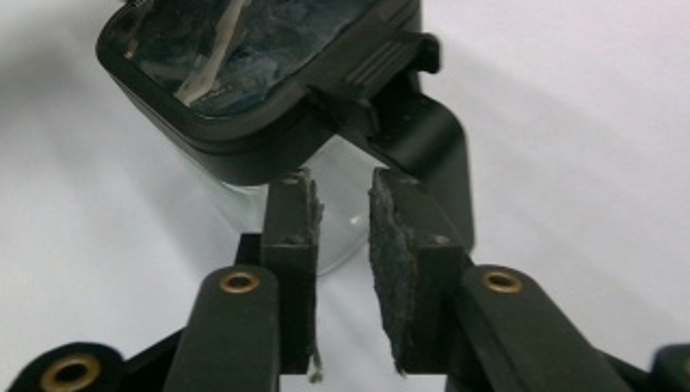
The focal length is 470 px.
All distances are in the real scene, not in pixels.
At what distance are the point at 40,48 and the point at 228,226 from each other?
0.202 meters

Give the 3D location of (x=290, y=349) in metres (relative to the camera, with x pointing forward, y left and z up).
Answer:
(0.074, 0.009, -0.024)

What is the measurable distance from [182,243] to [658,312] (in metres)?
0.165

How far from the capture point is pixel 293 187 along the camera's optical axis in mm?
91

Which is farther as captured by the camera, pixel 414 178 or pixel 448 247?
pixel 414 178

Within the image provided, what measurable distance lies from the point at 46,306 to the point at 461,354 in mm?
178

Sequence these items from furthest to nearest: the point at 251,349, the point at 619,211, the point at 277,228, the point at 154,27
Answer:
the point at 619,211 → the point at 154,27 → the point at 277,228 → the point at 251,349

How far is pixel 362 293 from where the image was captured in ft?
0.545

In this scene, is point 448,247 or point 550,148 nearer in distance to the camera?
point 448,247

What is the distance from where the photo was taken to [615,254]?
0.160 m

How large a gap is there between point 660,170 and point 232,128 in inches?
6.00

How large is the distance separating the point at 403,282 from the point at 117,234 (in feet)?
0.522

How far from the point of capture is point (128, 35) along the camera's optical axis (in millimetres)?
125

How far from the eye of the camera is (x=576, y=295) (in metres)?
0.155

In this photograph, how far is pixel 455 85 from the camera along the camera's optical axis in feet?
0.683

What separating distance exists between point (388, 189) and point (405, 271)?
23mm

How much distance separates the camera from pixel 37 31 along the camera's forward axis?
290 millimetres

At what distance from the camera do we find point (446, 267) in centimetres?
7.4

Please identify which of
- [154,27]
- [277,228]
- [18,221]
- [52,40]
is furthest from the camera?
[52,40]

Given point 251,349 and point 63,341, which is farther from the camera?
point 63,341

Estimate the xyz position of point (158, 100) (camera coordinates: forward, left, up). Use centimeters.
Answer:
(11.1, 4.5, 2.3)

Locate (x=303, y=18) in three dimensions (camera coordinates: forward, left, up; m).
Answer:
(0.114, 0.010, 0.043)

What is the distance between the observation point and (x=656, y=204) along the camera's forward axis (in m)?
0.166
